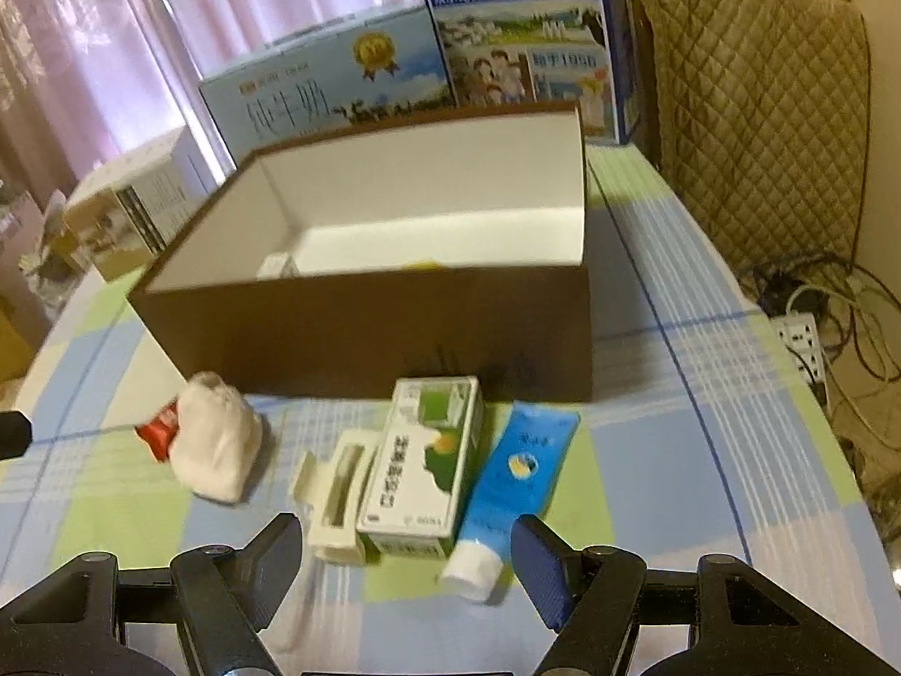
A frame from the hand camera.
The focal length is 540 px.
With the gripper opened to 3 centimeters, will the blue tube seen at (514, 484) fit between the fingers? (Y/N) N
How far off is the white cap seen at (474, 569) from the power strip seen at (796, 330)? 60.8 centimeters
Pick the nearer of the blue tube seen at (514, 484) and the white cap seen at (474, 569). the white cap
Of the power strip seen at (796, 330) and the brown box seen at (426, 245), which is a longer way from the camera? the power strip
